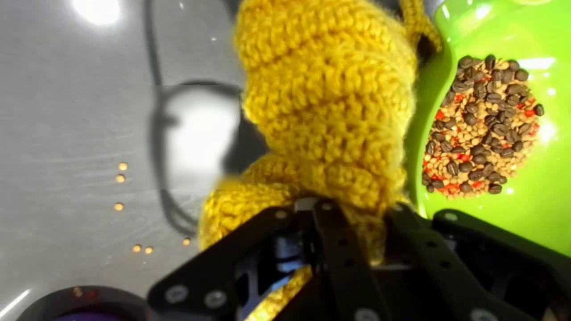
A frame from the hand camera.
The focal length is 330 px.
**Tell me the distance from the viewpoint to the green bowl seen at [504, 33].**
Approximately 235 mm.

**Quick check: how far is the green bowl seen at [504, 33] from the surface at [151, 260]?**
Approximately 327 mm.

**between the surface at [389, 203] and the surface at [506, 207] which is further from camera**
The surface at [506, 207].

